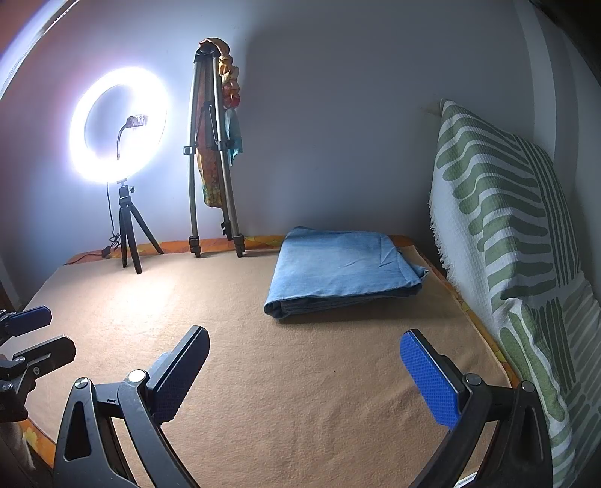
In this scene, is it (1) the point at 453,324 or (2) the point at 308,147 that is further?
(2) the point at 308,147

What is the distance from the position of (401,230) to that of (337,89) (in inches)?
15.85

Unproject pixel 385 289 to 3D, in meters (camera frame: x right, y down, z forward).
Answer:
(0.122, 0.042, 0.329)

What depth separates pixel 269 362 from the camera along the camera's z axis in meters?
0.275

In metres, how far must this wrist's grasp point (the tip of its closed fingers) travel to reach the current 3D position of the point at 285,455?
0.165

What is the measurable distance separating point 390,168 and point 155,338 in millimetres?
601

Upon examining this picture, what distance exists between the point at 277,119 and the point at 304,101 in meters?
0.074

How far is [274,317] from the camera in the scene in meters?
0.337

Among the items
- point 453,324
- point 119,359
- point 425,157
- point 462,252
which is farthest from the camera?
point 425,157

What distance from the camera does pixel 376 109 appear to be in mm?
436

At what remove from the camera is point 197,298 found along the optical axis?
37.4 centimetres

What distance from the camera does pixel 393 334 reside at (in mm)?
315

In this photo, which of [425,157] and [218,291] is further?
[425,157]

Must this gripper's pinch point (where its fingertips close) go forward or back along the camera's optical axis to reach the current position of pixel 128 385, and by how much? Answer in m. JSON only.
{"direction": "back", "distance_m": 0.075}

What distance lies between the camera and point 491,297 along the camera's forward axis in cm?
32.2

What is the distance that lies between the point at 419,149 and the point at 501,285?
377 mm

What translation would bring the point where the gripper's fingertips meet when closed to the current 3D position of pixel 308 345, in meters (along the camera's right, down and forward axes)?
(0.007, 0.078, 0.171)

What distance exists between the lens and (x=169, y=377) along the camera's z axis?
6.7 centimetres

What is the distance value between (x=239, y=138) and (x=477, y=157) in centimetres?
48.5

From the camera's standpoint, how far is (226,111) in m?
0.365

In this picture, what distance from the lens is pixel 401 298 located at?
38.4cm

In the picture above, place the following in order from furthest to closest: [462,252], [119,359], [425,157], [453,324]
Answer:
[425,157] > [462,252] > [453,324] > [119,359]

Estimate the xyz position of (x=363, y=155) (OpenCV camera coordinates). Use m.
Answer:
(0.142, -0.249, 0.496)

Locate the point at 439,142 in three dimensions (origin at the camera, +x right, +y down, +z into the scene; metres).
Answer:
(0.320, -0.278, 0.424)

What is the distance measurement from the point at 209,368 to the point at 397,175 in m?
0.566

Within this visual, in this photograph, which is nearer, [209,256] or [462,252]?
[462,252]

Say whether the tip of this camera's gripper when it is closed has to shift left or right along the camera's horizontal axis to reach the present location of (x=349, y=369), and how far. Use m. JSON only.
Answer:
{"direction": "right", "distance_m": 0.058}
